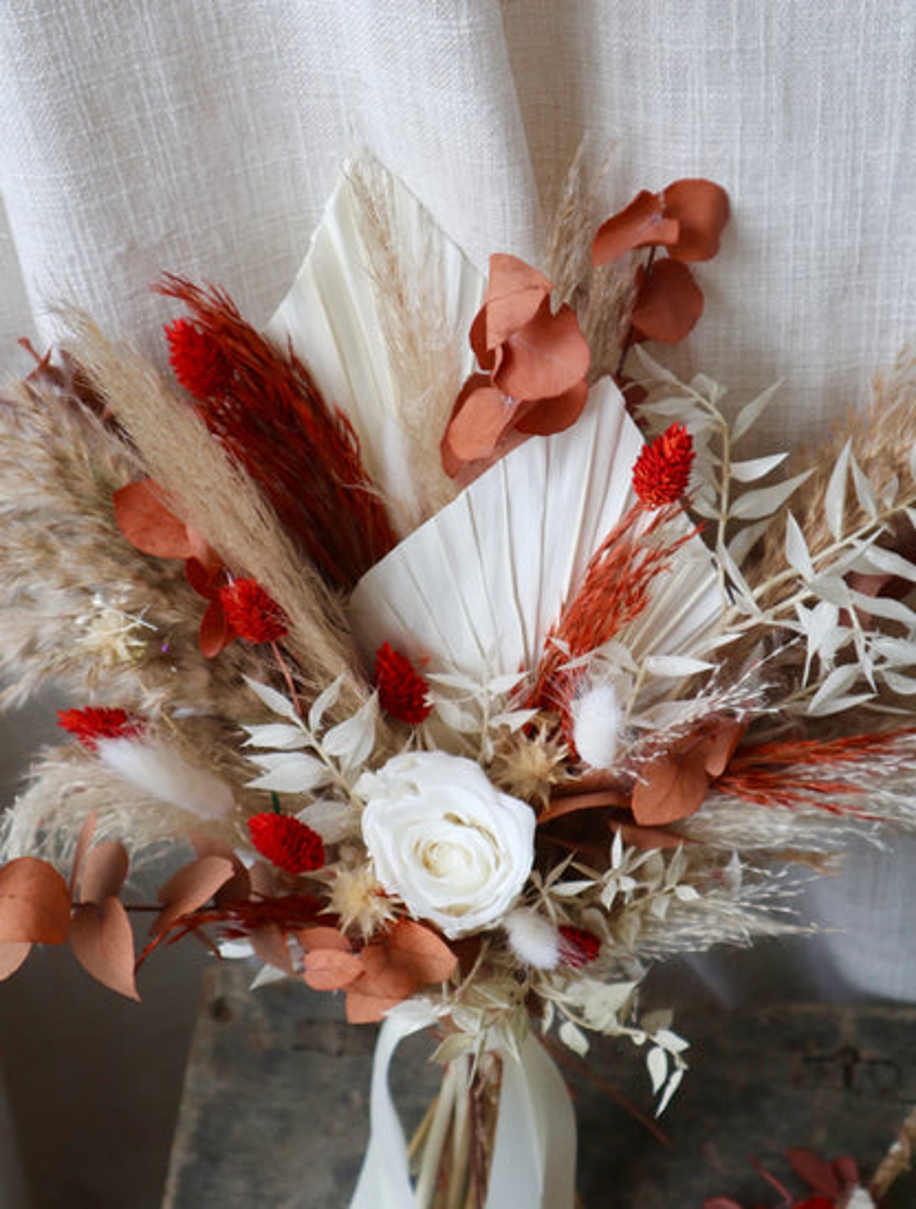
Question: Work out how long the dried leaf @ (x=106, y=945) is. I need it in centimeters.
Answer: 4 centimetres

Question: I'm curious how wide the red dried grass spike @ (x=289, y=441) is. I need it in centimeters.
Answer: 4 centimetres

